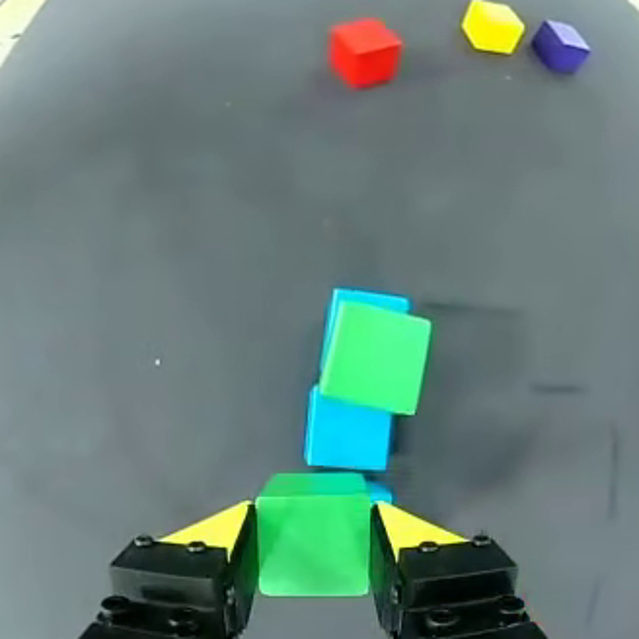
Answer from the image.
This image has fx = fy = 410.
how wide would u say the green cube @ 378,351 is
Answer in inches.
1.2 in

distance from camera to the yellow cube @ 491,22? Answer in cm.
19.1 cm

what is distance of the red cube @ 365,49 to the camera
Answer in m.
0.174 m

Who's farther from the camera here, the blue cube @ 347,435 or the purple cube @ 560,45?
the purple cube

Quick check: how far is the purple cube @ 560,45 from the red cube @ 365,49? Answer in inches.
6.3 in

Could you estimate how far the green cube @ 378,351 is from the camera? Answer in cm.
12.3 cm

